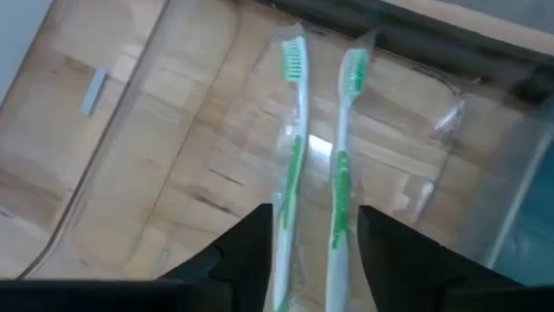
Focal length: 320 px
If I'm looking through this camera, how far away is the spot at pixel (326, 209) (inches)? Leave out the unit.
Answer:
8.3
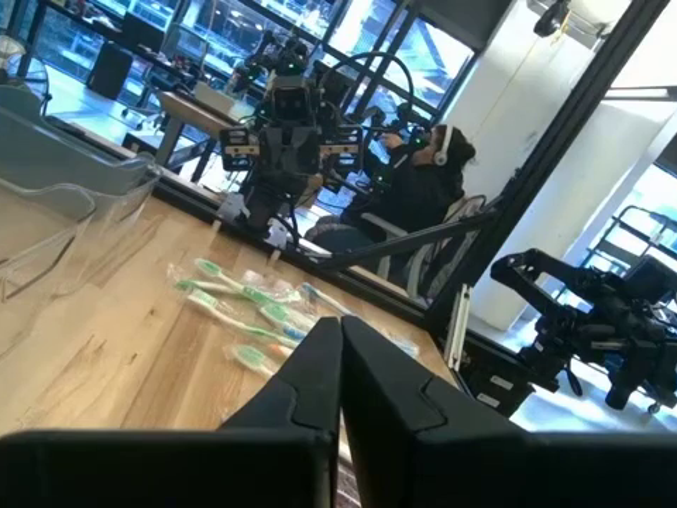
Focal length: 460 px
If I'm looking through this camera, how far away is the spot at pixel (456, 105) (inches)? Leave out the unit.
Answer:
175.0
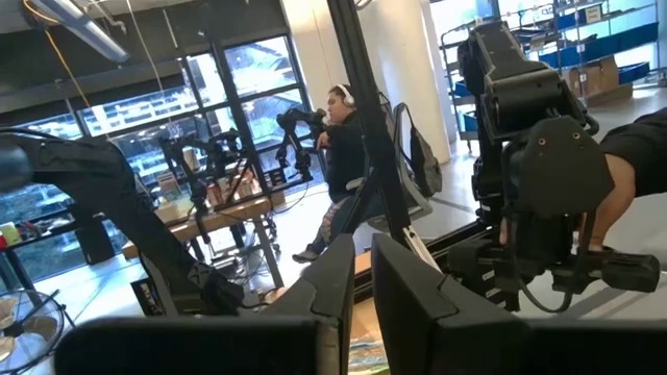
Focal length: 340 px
If I'm looking through this camera, how far away is the spot at pixel (391, 168) (inches)? Leave out the unit.
Answer:
24.8
